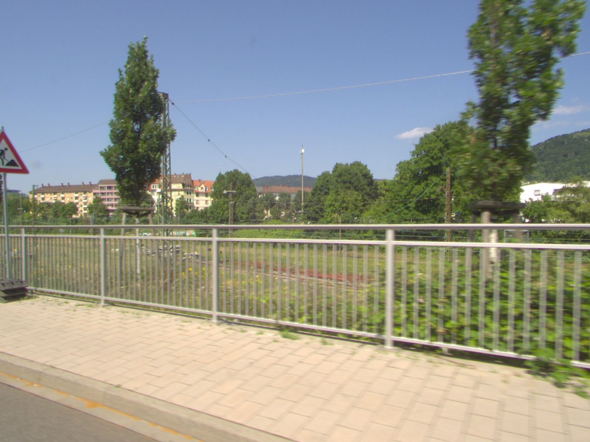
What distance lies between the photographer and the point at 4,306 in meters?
6.70

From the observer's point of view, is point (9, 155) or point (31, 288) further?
point (31, 288)

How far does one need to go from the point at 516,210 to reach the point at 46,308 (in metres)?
7.14

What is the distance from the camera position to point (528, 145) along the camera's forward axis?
4.91 metres

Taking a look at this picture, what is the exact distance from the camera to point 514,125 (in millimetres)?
4877

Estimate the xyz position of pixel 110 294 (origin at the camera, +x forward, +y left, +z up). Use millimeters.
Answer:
(7481, 3390, -1300)

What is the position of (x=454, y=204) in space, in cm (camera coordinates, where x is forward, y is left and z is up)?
(7898, -3060, 297)

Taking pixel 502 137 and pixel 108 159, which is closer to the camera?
pixel 502 137

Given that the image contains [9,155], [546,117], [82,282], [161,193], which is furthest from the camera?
[161,193]

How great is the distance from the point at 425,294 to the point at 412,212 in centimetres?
7836

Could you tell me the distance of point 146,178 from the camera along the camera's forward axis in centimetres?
899

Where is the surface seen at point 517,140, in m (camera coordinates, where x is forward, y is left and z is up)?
(4.95, -2.67, 0.93)

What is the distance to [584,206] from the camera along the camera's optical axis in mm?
65212

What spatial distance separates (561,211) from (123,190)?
74610 mm

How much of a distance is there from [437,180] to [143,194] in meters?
76.3

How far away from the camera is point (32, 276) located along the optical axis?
825cm

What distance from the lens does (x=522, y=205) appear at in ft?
17.3

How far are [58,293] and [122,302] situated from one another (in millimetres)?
2028

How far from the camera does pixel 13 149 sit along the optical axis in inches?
291

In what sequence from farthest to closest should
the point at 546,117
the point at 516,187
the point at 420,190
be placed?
the point at 420,190 > the point at 516,187 > the point at 546,117

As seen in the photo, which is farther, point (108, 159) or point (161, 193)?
point (161, 193)

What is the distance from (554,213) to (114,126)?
2958 inches

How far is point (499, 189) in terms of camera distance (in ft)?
17.2
